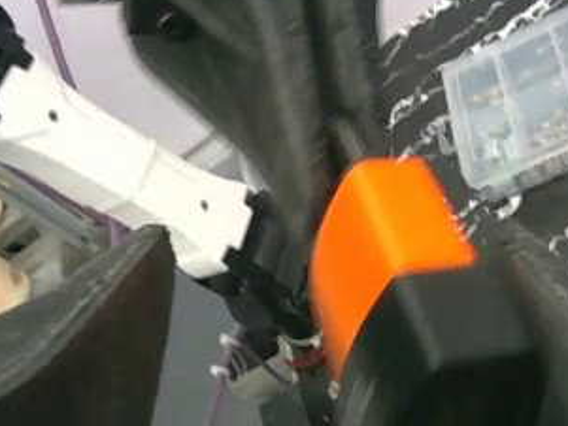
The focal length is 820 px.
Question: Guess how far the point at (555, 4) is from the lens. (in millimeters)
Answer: 731

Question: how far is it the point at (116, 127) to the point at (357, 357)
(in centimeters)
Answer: 45.1

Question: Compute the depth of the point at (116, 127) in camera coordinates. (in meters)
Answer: 0.548

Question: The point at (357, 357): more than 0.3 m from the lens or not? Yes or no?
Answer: No

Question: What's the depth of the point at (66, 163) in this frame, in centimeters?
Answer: 52.3

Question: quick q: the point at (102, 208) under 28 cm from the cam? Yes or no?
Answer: No

